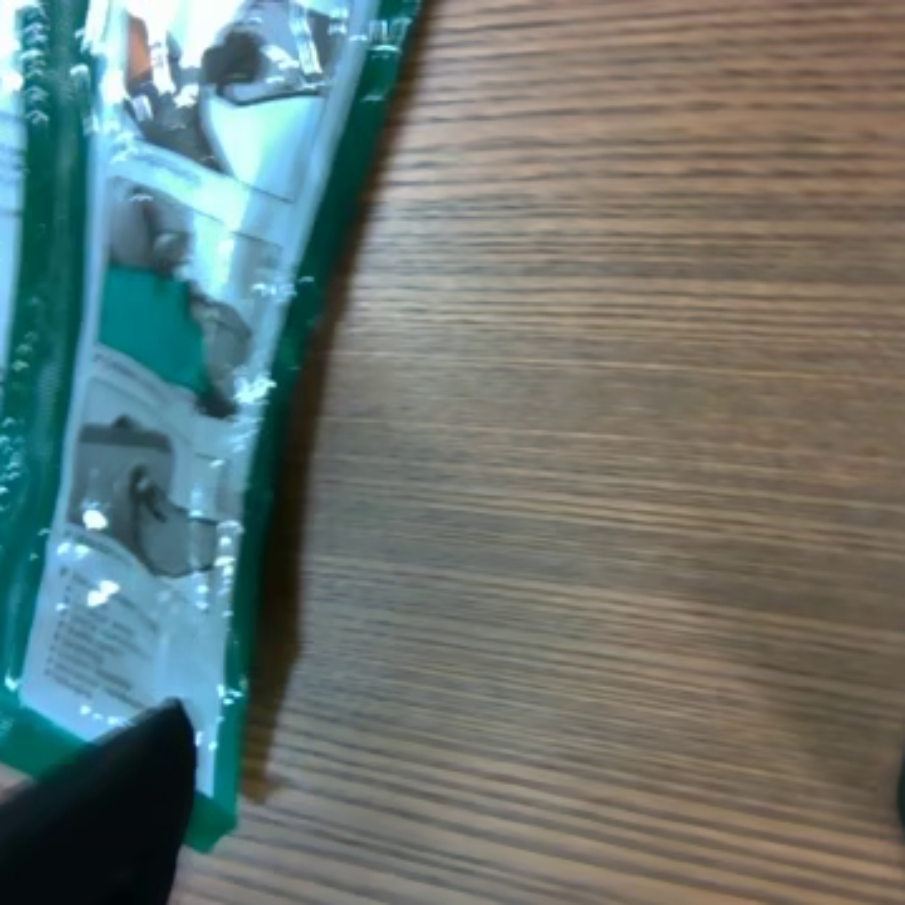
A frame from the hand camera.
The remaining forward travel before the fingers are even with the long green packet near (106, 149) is 0.109 meters.
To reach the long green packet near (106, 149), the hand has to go left.
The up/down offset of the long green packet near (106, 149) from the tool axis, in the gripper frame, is 0.058 meters up.
